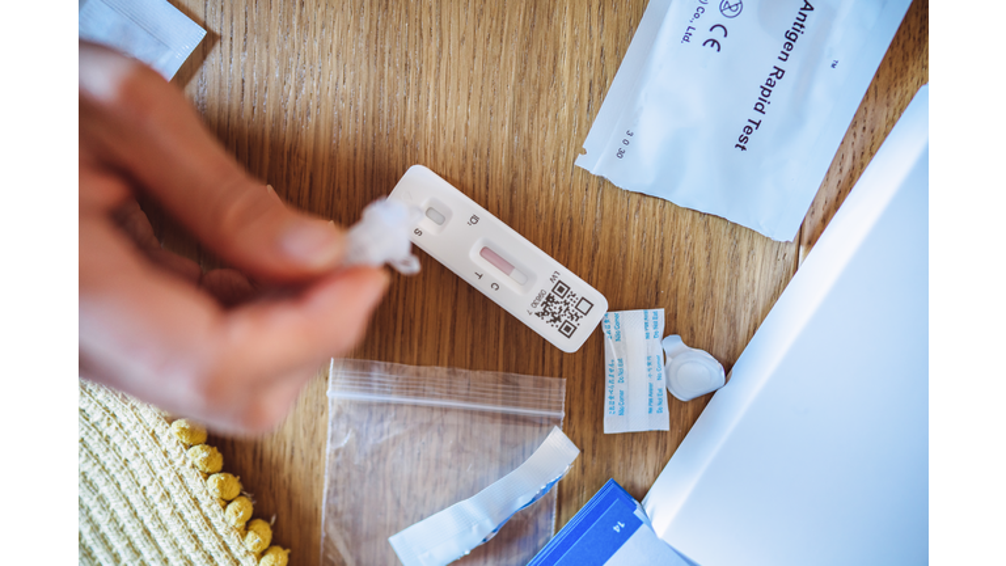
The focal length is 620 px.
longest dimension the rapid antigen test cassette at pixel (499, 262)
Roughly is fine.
69 mm
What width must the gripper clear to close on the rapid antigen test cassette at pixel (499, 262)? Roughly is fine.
19 mm
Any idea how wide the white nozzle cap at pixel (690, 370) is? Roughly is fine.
15 mm
